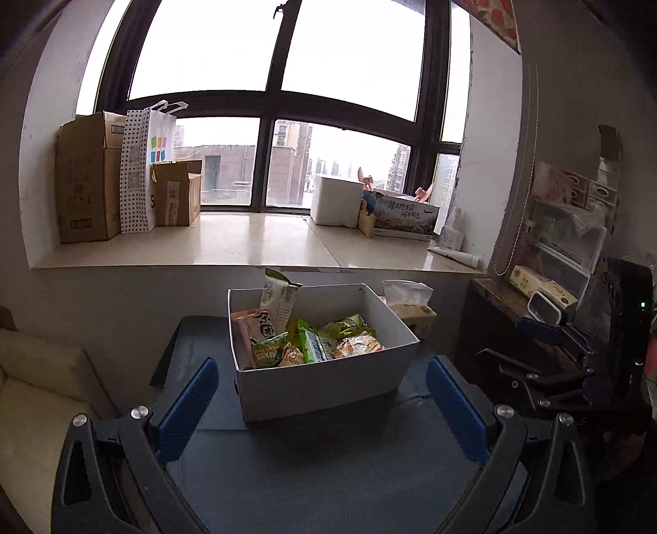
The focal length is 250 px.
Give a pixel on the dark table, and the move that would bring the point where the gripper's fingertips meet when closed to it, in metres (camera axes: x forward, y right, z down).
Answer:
[320,485], offset (0.129, -0.004, 0.233)

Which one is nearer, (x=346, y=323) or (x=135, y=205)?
(x=346, y=323)

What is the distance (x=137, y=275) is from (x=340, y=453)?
1.760 feet

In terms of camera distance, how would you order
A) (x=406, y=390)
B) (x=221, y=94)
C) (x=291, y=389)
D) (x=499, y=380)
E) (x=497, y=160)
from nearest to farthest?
1. (x=499, y=380)
2. (x=291, y=389)
3. (x=406, y=390)
4. (x=497, y=160)
5. (x=221, y=94)

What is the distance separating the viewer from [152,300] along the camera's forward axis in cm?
48.9

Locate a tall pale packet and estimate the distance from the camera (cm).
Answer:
(280, 296), 43.4 cm

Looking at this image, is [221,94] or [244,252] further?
[221,94]

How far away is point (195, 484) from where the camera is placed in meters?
0.219

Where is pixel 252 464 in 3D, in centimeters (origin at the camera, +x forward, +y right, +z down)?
(27.0, -9.8, 24.6)

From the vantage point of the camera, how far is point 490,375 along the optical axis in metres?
0.143

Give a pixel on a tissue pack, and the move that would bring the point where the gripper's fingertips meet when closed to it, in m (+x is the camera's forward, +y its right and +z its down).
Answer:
[411, 308], offset (0.427, 0.202, 0.021)

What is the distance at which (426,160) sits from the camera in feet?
3.397

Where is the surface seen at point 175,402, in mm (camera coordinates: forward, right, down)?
(75, -55, 44)

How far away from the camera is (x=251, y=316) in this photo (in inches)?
15.64

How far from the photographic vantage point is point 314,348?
0.419 m

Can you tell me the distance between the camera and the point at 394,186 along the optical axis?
1.143 meters

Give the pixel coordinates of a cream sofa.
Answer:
[37, 390]

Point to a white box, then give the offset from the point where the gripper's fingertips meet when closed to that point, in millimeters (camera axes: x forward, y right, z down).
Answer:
[320,388], offset (215, -4, 116)

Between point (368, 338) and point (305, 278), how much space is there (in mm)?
216

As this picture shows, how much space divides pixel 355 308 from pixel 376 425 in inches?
10.53

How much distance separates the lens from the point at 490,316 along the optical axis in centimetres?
87.5

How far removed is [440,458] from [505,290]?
61.8cm
